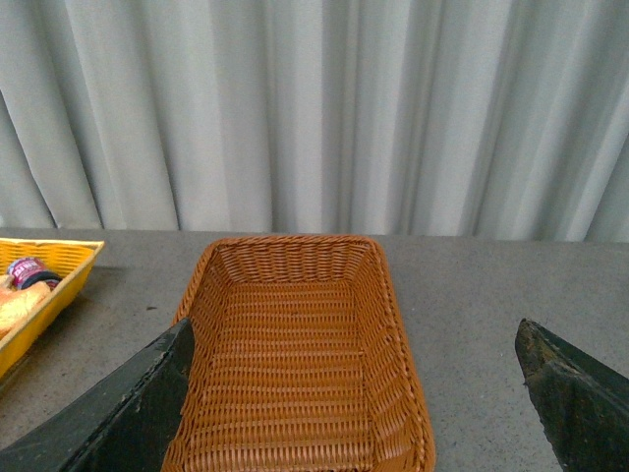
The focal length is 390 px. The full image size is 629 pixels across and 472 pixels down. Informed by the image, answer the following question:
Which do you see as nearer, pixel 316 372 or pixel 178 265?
pixel 316 372

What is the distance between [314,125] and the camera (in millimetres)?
620

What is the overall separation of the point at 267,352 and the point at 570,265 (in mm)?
511

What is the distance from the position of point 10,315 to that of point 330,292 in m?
0.387

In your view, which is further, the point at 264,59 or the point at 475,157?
the point at 475,157

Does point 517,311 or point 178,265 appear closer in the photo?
point 517,311

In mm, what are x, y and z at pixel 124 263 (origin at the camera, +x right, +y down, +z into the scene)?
(-307, 36, 626)

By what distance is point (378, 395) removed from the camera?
0.380 meters

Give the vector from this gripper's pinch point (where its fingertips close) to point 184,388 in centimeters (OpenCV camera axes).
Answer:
(-3.9, 1.3, -0.8)

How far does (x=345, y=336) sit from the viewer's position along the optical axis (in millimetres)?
467

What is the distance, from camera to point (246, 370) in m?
0.422

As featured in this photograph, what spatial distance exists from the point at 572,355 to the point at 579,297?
1.902 ft

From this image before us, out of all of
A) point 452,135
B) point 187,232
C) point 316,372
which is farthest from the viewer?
point 187,232

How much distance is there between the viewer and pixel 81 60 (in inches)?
21.52

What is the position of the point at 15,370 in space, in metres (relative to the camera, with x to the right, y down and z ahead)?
(-0.340, 0.147, 0.439)

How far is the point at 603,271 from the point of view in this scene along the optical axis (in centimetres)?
61.7

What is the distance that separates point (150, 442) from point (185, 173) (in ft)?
2.122

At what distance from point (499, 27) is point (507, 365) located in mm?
447

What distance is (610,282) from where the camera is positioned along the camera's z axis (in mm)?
590

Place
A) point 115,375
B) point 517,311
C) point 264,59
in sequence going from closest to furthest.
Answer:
point 115,375, point 517,311, point 264,59

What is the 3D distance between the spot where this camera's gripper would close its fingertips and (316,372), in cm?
34.3

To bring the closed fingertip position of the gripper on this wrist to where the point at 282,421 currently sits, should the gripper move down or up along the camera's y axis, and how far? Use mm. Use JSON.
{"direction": "down", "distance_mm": 149}

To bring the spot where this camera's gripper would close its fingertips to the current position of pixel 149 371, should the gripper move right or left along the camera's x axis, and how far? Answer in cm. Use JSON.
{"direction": "left", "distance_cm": 4.0}

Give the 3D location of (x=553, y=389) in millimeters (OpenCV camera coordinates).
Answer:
(52, 33, 85)

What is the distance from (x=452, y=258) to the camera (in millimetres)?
649

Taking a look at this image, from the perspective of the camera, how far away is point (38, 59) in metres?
0.566

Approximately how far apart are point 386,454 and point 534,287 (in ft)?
1.243
